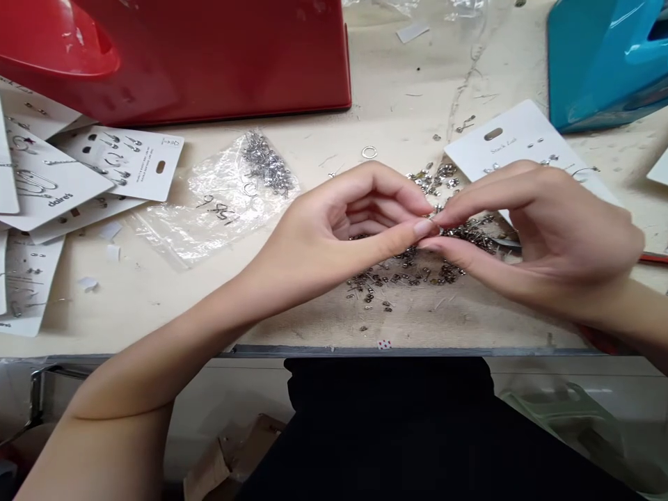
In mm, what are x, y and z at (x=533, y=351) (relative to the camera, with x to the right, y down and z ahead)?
(177, 119, 189)

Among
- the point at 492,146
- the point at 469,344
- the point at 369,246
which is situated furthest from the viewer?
the point at 469,344

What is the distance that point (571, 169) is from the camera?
0.503 ft

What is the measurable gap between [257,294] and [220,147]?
17.3cm

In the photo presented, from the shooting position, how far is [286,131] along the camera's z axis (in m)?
0.18

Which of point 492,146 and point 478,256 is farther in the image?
point 492,146

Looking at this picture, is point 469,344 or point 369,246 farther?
point 469,344

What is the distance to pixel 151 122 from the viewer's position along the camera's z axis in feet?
0.60

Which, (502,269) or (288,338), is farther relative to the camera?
(288,338)

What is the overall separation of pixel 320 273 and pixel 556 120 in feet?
0.74

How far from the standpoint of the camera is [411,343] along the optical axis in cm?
19.7

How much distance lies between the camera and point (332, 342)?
0.20 metres

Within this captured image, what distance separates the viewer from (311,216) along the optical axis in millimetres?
103

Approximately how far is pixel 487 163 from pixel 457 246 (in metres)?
0.11

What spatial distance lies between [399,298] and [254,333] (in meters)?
0.14

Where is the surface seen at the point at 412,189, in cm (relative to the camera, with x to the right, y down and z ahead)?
(3.8, -3.9, 10.5)

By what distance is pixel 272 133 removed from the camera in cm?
18.2

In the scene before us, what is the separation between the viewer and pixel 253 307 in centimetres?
11.3

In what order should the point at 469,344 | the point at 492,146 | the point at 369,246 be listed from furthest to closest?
the point at 469,344
the point at 492,146
the point at 369,246

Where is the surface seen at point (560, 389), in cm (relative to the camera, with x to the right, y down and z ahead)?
(120.2, 98.0, 112.4)

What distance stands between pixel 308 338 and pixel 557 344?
22.0 centimetres

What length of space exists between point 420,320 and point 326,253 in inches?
5.74

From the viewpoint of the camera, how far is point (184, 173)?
0.19m
